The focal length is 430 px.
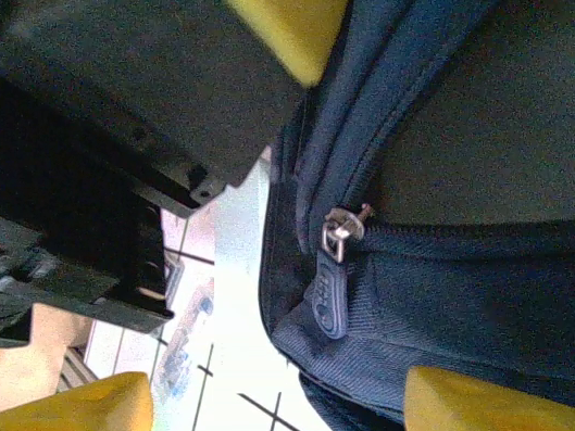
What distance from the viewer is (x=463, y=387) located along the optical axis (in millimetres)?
79

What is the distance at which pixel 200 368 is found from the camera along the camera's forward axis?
404mm

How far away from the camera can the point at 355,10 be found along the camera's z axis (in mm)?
91

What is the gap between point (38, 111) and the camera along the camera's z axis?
0.091 m

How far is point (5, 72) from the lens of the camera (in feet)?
0.267

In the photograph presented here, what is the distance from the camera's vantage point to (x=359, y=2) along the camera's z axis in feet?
0.295

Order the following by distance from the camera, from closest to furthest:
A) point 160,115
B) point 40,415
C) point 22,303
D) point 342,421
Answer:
1. point 40,415
2. point 160,115
3. point 22,303
4. point 342,421

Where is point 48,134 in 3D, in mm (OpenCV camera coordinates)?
(-52, -18, 90)

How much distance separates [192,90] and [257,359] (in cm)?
27.4

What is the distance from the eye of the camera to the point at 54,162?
0.291 ft

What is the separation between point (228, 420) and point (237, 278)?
124 mm

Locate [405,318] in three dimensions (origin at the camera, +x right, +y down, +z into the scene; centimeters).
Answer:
(3.2, 2.8, 11.7)

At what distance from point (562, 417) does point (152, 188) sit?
9.7 cm

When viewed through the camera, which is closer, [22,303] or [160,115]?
[160,115]

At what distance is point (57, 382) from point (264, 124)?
74.5 cm

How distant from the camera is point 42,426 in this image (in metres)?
0.067

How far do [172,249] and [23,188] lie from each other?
0.425 m

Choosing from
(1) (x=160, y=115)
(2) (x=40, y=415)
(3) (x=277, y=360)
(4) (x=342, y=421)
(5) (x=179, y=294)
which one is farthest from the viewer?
(5) (x=179, y=294)

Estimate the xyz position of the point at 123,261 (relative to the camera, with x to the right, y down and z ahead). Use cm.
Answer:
(-3.7, 1.0, 9.5)

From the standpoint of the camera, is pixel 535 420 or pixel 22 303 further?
pixel 22 303

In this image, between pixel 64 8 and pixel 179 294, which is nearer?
pixel 64 8

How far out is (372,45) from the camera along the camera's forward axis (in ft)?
0.292
